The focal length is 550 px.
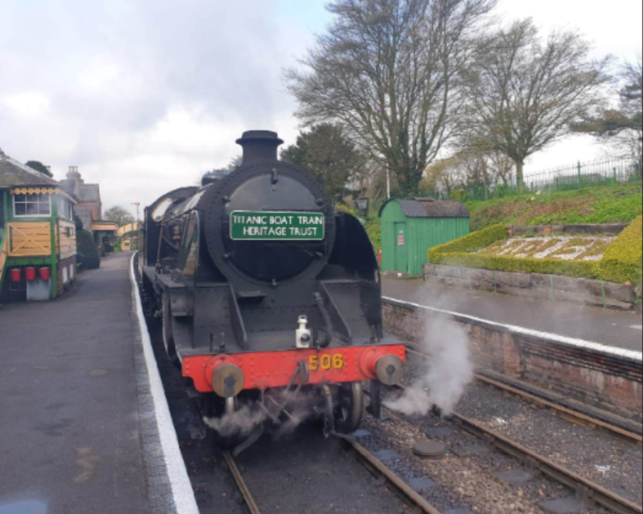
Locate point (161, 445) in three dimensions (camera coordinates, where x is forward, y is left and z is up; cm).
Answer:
(464, 136, -160)

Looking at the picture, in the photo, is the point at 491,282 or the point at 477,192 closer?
the point at 477,192

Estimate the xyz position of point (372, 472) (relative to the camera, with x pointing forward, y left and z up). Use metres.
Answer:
(5.11, -0.48, -2.02)

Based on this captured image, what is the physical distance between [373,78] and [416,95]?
191 cm

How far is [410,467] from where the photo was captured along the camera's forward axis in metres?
5.29

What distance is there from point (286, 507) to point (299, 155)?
27.2 meters

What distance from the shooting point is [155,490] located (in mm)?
3840

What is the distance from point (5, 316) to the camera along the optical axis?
12359 millimetres

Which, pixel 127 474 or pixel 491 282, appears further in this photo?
pixel 491 282

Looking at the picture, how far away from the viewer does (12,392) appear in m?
6.44

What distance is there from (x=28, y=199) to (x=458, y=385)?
1244 cm

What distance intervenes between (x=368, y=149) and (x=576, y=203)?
2159 cm

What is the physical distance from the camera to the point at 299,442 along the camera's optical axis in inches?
231

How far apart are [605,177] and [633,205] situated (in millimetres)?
191

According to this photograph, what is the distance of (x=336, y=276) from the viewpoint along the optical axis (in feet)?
20.6

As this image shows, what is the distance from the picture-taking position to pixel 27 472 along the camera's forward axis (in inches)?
165

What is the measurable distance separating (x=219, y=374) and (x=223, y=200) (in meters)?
1.85

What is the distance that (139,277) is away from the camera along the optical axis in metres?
16.6

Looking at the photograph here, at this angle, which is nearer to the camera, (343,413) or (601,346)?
(601,346)

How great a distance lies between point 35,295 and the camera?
48.8ft

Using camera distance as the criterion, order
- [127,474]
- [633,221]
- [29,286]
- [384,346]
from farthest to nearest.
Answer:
[29,286], [384,346], [127,474], [633,221]

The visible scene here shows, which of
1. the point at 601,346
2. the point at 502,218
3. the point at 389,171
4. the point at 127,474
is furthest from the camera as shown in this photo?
the point at 389,171

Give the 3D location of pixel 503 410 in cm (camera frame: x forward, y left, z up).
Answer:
(695, -232, -195)
